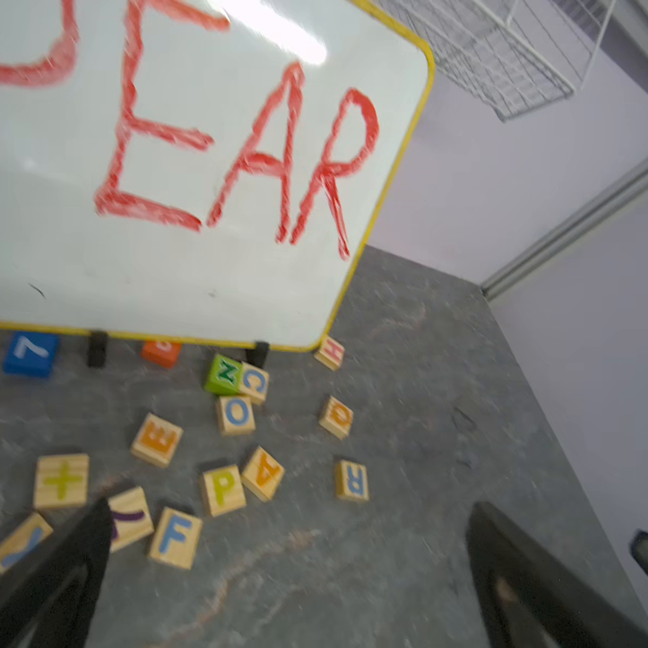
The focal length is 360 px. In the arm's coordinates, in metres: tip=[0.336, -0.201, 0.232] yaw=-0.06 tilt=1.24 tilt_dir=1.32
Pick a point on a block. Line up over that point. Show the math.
Block: pixel (173, 545)
Where the gripper would land: (119, 604)
Error right in the picture: about 0.025 m
Error up in the picture: about 0.032 m
Picture right, in the arm's axes = (cos(yaw), sin(yaw)) = (cos(-0.06), sin(-0.06)) = (0.998, -0.060)
Picture up, in the arm's axes = (-sin(yaw), cos(yaw)) = (0.060, 0.998)
Move = error right * picture right + error up * picture up = 0.025 * (0.998, -0.060) + 0.032 * (0.060, 0.998) = (0.027, 0.030) m
New position = tip + move = (0.336, -0.201) + (0.027, 0.030) = (0.363, -0.171) m
Length of the move = sqrt(0.027^2 + 0.030^2) = 0.040 m
Lined up already (within 0.02 m)? 0.040 >= 0.02, so no
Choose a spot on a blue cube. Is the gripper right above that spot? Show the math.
Blue cube: pixel (33, 347)
Where the gripper would land: (119, 604)
Error right in the picture: about -0.107 m
Error up in the picture: about 0.145 m
Picture right, in the arm's axes = (cos(yaw), sin(yaw)) = (cos(-0.06), sin(-0.06)) = (0.998, -0.060)
Picture up, in the arm's axes = (-sin(yaw), cos(yaw)) = (0.060, 0.998)
Move = error right * picture right + error up * picture up = -0.107 * (0.998, -0.060) + 0.145 * (0.060, 0.998) = (-0.098, 0.151) m
New position = tip + move = (0.336, -0.201) + (-0.098, 0.151) = (0.238, -0.050) m
Length of the move = sqrt((-0.098)^2 + 0.151^2) = 0.180 m
Lined up (within 0.02 m)? 0.180 >= 0.02, so no
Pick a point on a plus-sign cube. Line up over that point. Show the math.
Plus-sign cube: pixel (62, 471)
Where the gripper would land: (119, 604)
Error right in the picture: about -0.058 m
Error up in the picture: about 0.066 m
Picture right, in the arm's axes = (cos(yaw), sin(yaw)) = (cos(-0.06), sin(-0.06)) = (0.998, -0.060)
Picture up, in the arm's axes = (-sin(yaw), cos(yaw)) = (0.060, 0.998)
Move = error right * picture right + error up * picture up = -0.058 * (0.998, -0.060) + 0.066 * (0.060, 0.998) = (-0.054, 0.069) m
New position = tip + move = (0.336, -0.201) + (-0.054, 0.069) = (0.282, -0.132) m
Length of the move = sqrt((-0.054)^2 + 0.069^2) = 0.088 m
Lined up already (within 0.02 m)? 0.088 >= 0.02, so no
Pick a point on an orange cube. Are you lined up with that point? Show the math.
Orange cube: pixel (159, 352)
Where the gripper would land: (119, 604)
Error right in the picture: about -0.015 m, ignoring height (the point only appears right of the landing spot because of the viewpoint)
Error up in the picture: about 0.171 m
Picture right, in the arm's axes = (cos(yaw), sin(yaw)) = (cos(-0.06), sin(-0.06)) = (0.998, -0.060)
Picture up, in the arm's axes = (-sin(yaw), cos(yaw)) = (0.060, 0.998)
Move = error right * picture right + error up * picture up = -0.015 * (0.998, -0.060) + 0.171 * (0.060, 0.998) = (-0.005, 0.172) m
New position = tip + move = (0.336, -0.201) + (-0.005, 0.172) = (0.331, -0.029) m
Length of the move = sqrt((-0.005)^2 + 0.172^2) = 0.172 m
Lined up (within 0.02 m)? 0.172 >= 0.02, so no
